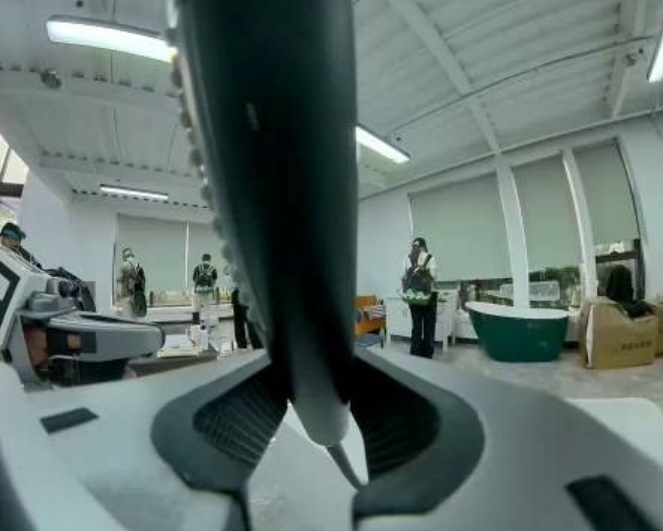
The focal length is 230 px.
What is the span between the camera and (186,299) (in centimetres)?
449.1

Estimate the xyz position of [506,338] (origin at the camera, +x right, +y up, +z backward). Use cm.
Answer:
(189.8, -85.3, -211.1)

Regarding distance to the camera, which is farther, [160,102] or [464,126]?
[464,126]

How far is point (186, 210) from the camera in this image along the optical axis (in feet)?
13.97

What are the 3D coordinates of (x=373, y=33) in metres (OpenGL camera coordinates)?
(0.308, 1.583, -1.065)

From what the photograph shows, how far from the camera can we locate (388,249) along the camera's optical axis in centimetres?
406.4

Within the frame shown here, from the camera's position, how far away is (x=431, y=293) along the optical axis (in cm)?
254.4

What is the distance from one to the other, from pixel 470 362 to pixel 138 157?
16.201 ft

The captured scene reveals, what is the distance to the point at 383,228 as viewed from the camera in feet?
13.48

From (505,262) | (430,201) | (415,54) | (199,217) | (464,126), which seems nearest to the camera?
(415,54)

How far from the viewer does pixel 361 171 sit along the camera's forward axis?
321.6 centimetres

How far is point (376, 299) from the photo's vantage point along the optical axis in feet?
13.09

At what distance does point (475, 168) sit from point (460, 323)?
2.29m

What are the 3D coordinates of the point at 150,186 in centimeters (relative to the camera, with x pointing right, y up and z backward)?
(-330.5, 134.6, -325.1)

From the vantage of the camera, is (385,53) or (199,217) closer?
(385,53)

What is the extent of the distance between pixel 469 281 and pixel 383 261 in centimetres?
152.2

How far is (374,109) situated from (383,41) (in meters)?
0.81

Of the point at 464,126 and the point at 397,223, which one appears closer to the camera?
the point at 464,126

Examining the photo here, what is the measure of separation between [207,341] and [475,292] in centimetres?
342.5

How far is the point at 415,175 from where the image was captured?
3.28 metres

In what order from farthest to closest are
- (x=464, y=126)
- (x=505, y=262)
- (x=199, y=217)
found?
1. (x=199, y=217)
2. (x=505, y=262)
3. (x=464, y=126)

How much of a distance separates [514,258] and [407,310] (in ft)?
5.39

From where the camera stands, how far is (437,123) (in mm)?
2148
